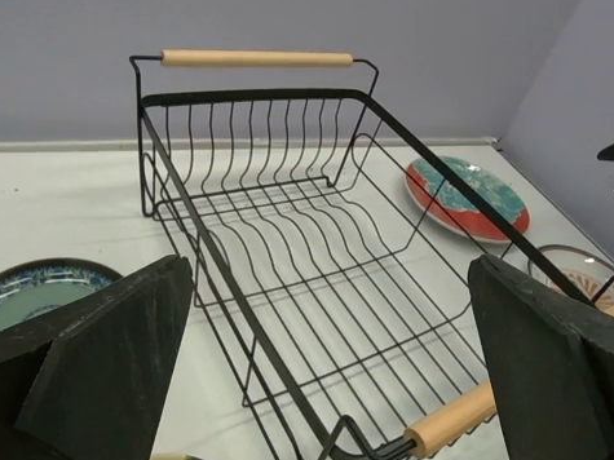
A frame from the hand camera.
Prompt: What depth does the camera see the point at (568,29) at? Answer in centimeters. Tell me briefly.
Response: From the viewpoint of this photo, the point at (568,29) is 89.0cm away.

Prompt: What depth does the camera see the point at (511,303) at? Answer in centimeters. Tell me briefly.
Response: From the viewpoint of this photo, the point at (511,303) is 11.2cm away.

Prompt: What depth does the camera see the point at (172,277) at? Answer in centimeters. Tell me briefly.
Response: From the viewpoint of this photo, the point at (172,277) is 13.8cm away.

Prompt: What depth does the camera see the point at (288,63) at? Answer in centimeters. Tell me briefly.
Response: From the viewpoint of this photo, the point at (288,63) is 60.2cm away.

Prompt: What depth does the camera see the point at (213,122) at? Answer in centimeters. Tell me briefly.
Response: From the viewpoint of this photo, the point at (213,122) is 75.2cm away.

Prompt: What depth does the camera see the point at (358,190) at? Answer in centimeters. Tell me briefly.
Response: From the viewpoint of this photo, the point at (358,190) is 77.8cm away.

